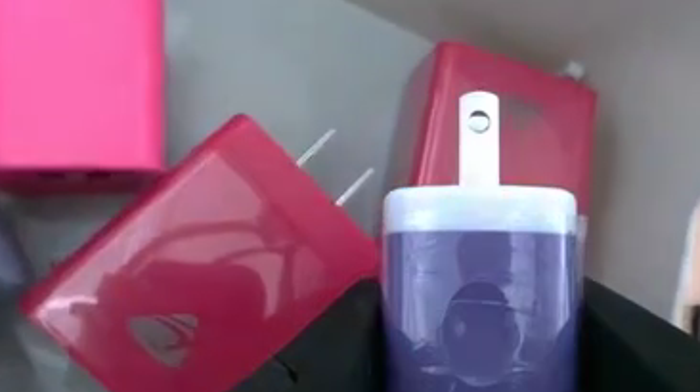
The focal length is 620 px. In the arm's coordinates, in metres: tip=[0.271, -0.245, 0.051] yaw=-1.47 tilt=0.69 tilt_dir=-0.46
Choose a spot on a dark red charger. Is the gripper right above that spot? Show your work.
Dark red charger: at (201, 295)
Spot straight below the gripper: (467, 298)
Error right in the picture ≈ -0.043 m
Error up in the picture ≈ 0.000 m
Picture right, in the arm's axes = (cos(yaw), sin(yaw)) = (cos(-1.47), sin(-1.47)) = (0.101, -0.995)
Picture up, in the arm's axes = (-sin(yaw), cos(yaw)) = (0.995, 0.101)
Move = error right × picture right + error up × picture up = -0.043 × (0.101, -0.995) + 0.000 × (0.995, 0.101) = (-0.004, 0.043) m
Goal = tip + move = (0.271, -0.245) + (-0.004, 0.043) = (0.267, -0.202) m
Distance to move = √((-0.004)² + 0.043²) = 0.043 m
Lined up (within 0.02 m)? 0.043 ≥ 0.02, so no
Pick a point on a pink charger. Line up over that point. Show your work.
Pink charger: at (67, 73)
Spot straight below the gripper: (467, 298)
Error right in the picture ≈ -0.069 m
Error up in the picture ≈ 0.039 m
Picture right, in the arm's axes = (cos(yaw), sin(yaw)) = (cos(-1.47), sin(-1.47)) = (0.101, -0.995)
Picture up, in the arm's axes = (-sin(yaw), cos(yaw)) = (0.995, 0.101)
Move = error right × picture right + error up × picture up = -0.069 × (0.101, -0.995) + 0.039 × (0.995, 0.101) = (0.032, 0.073) m
Goal = tip + move = (0.271, -0.245) + (0.032, 0.073) = (0.303, -0.172) m
Distance to move = √(0.032² + 0.073²) = 0.080 m
Lined up already (within 0.02 m)? 0.080 ≥ 0.02, so no
